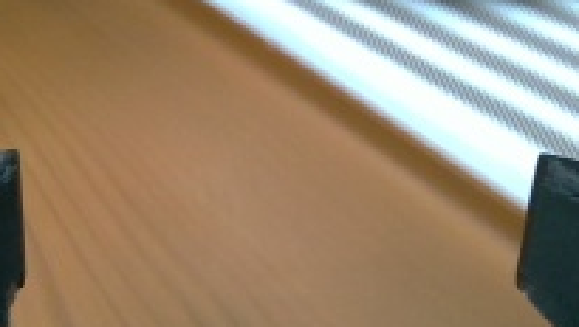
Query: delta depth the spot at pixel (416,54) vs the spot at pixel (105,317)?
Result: 81mm
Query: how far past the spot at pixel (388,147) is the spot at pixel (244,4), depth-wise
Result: 68mm
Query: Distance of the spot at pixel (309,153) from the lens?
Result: 220mm
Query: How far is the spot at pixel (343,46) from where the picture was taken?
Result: 265mm
